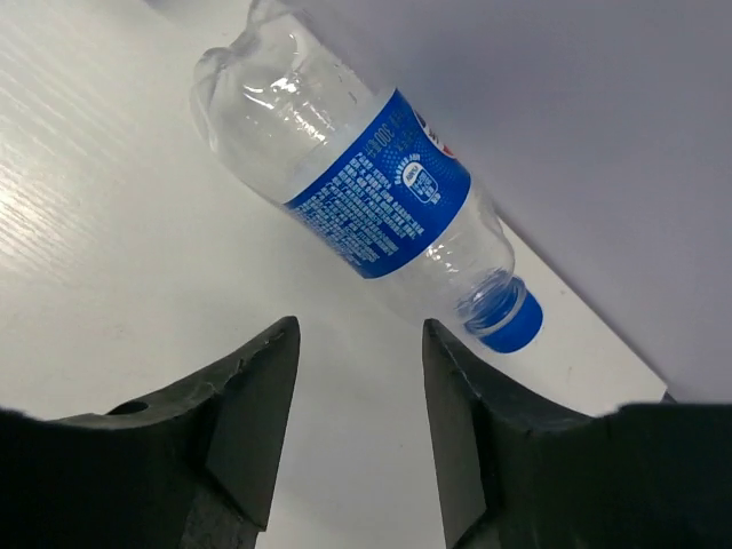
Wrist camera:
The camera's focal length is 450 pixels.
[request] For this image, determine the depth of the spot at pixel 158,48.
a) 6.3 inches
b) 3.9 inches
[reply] a)
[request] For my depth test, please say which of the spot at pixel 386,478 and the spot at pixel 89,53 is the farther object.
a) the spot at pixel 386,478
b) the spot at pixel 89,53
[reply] a)
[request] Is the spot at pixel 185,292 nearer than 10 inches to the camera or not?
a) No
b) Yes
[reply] b)
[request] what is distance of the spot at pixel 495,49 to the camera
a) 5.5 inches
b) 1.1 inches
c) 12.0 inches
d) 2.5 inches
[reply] a)
